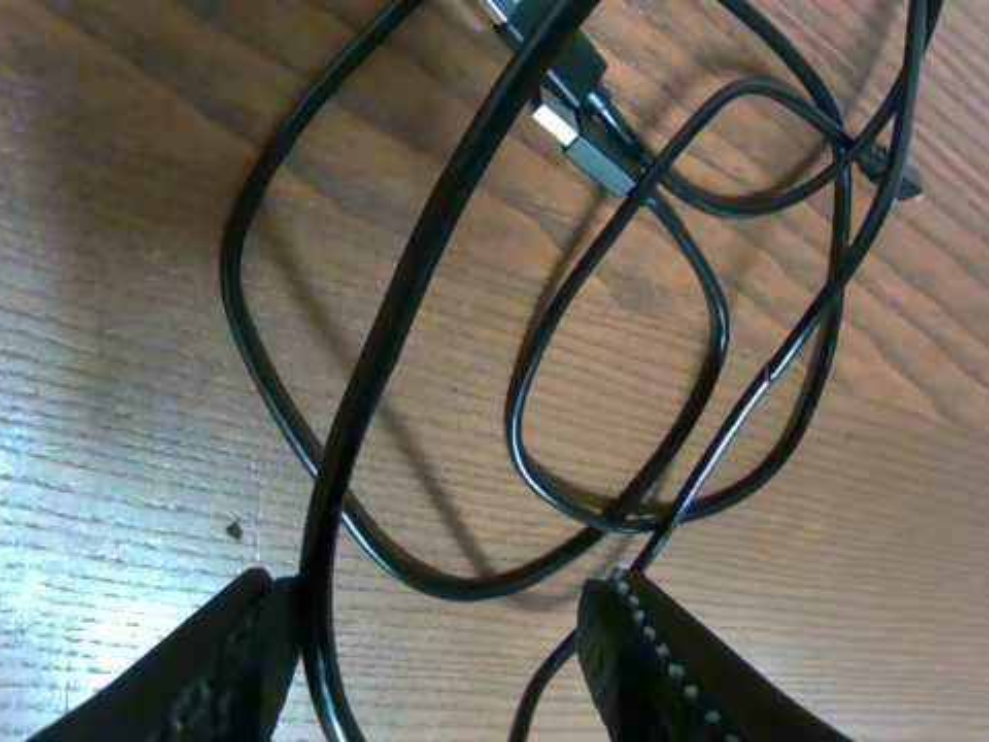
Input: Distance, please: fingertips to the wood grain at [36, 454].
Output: approx. 96 mm
